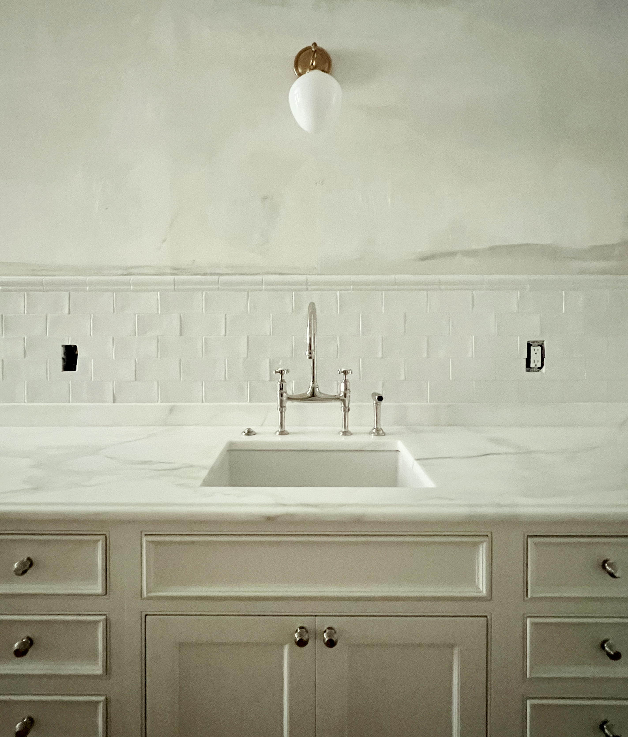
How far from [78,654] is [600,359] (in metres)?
1.65

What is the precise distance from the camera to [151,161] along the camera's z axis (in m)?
1.62

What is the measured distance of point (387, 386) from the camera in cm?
164

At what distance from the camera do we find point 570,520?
0.88 meters

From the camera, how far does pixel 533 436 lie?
1471 millimetres

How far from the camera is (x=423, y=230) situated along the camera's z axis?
1.63 metres

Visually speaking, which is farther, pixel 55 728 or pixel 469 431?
pixel 469 431

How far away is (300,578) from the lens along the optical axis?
911 millimetres

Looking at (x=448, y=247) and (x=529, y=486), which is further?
(x=448, y=247)

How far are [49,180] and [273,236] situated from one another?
29.6 inches

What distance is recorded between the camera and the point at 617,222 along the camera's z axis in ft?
5.31

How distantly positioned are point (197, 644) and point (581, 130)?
1828 mm

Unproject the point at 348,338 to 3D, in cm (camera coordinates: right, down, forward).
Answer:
(11, -10, 164)

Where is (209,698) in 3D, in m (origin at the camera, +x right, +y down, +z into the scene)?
(-0.19, 0.61, 0.92)

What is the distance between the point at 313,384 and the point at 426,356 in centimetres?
41

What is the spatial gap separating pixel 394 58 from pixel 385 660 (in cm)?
171

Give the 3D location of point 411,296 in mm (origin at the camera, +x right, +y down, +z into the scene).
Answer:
(321, -237, 1635)

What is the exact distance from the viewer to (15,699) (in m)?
0.93

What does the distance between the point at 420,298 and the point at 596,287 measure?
575 mm

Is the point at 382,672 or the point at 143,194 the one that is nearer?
the point at 382,672

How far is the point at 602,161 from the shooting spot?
1.61 m
